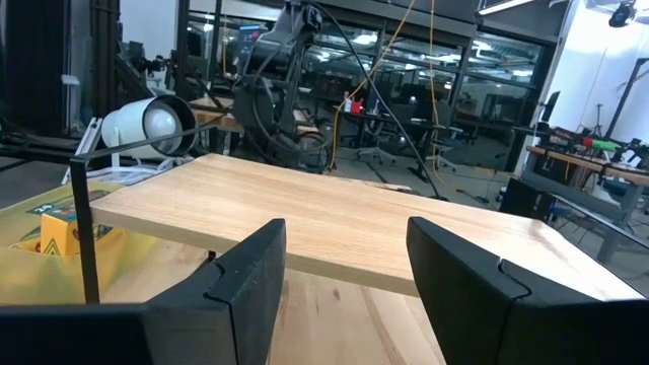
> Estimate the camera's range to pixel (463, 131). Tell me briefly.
In this image, the depth of pixel (463, 131) is roughly 439 centimetres.
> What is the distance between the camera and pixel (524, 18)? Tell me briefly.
The z-distance from the camera to pixel (524, 18) is 405 centimetres.
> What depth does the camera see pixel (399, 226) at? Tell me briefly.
Looking through the camera, pixel (399, 226) is about 29 centimetres away.
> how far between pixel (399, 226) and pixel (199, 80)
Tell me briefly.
The estimated distance from pixel (199, 80) to pixel (399, 226) is 241 centimetres.
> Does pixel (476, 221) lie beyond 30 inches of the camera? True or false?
False
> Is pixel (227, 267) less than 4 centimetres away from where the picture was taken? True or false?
False
